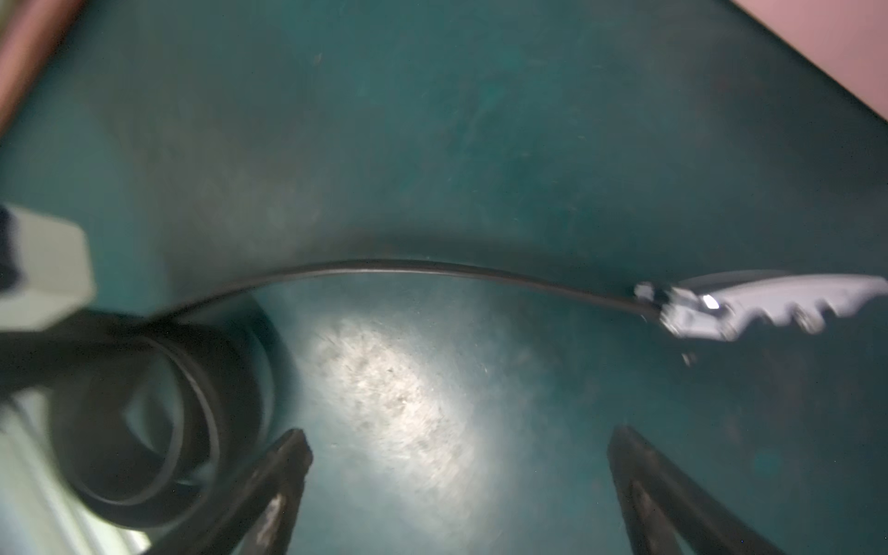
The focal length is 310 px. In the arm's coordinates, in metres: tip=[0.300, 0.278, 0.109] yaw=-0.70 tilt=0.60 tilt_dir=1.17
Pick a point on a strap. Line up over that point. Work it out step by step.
Strap: pixel (385, 267)
Spot straight below the gripper: (482, 379)
Gap right in the picture ≈ -0.065 m
Gap up in the picture ≈ 0.066 m
Picture right, in the arm's axes = (cos(yaw), sin(yaw)) = (cos(-0.70), sin(-0.70)) = (0.765, -0.644)
Picture up, in the arm's axes = (-sin(yaw), cos(yaw)) = (0.644, 0.765)
Move = gap right · picture right + gap up · picture up = -0.065 · (0.765, -0.644) + 0.066 · (0.644, 0.765) = (-0.007, 0.092) m
New position = tip + move = (0.300, 0.278) + (-0.007, 0.092) = (0.293, 0.370) m
Length of the move = √((-0.007)² + 0.092²) = 0.092 m
Already lined up (within 0.02 m)? 0.092 ≥ 0.02, so no
